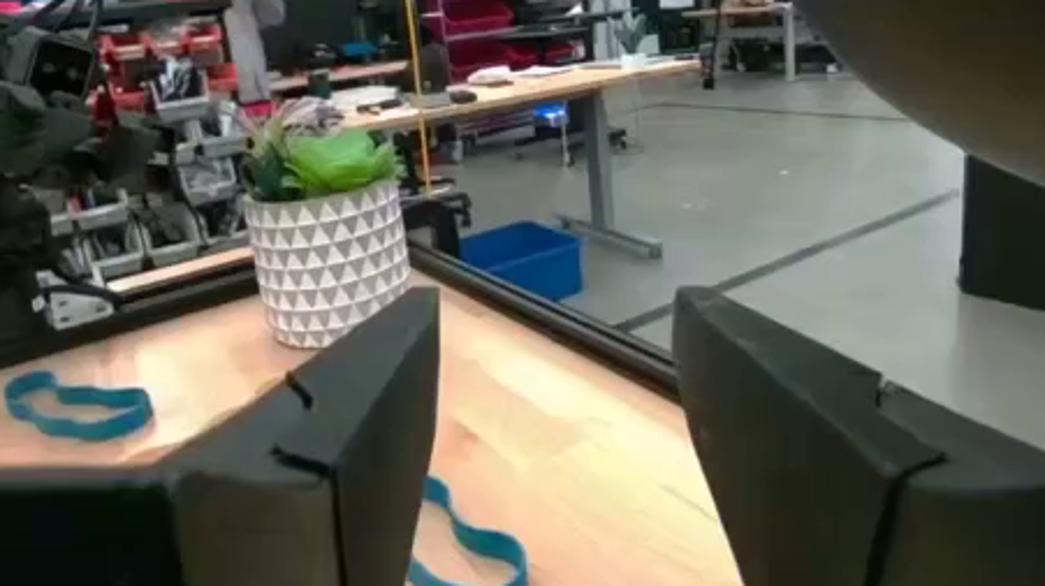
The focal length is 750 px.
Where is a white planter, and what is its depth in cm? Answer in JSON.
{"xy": [330, 239], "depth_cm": 58.7}
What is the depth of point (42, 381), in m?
0.595
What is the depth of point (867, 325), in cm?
224.3
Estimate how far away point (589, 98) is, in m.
3.051
